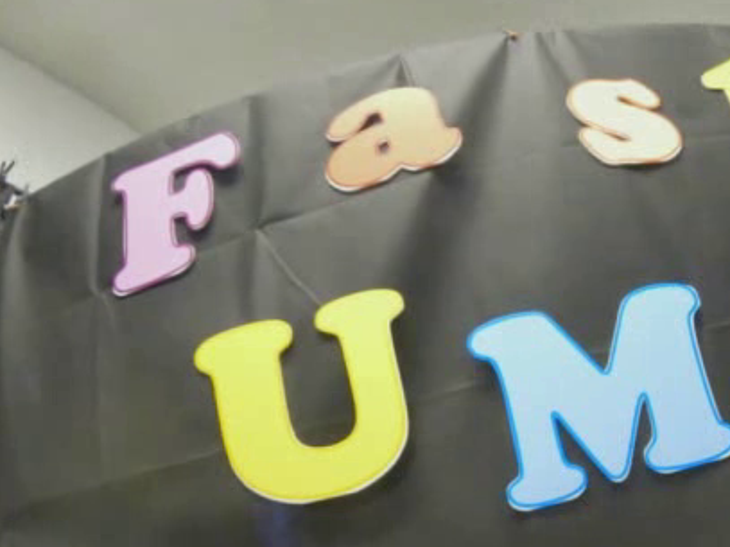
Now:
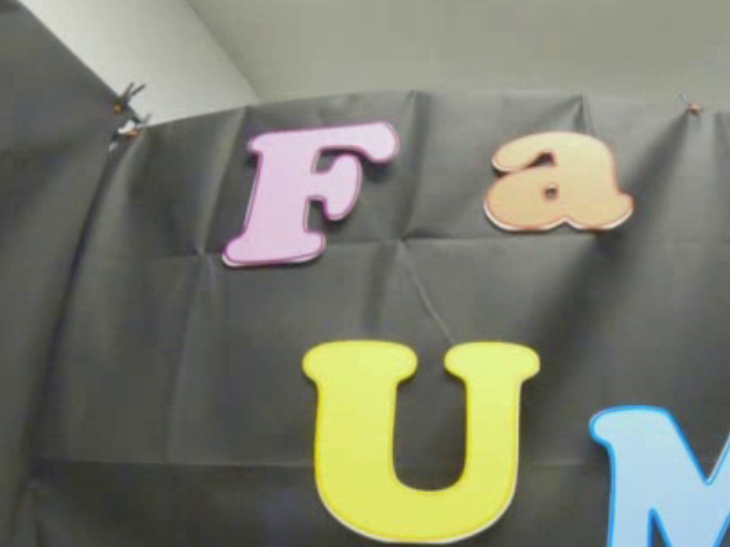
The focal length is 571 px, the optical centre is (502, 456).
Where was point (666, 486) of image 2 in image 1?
[562, 386]
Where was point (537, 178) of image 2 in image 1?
[369, 138]
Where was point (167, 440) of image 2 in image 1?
[103, 459]
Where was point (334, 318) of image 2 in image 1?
[216, 314]
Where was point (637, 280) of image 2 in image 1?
[485, 201]
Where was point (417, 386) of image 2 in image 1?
[297, 352]
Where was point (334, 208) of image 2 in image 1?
[195, 219]
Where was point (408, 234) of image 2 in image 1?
[264, 221]
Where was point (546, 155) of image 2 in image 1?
[373, 115]
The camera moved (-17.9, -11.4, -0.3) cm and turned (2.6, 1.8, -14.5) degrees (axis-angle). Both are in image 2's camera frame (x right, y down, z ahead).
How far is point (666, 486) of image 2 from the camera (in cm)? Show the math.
Match in image 1: (562, 386)
Lens distortion: too large to triangulate
Depth ~ 90.7 cm
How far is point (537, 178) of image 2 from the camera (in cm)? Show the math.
Match in image 1: (369, 138)
Lens distortion: too large to triangulate
Depth ~ 95.5 cm
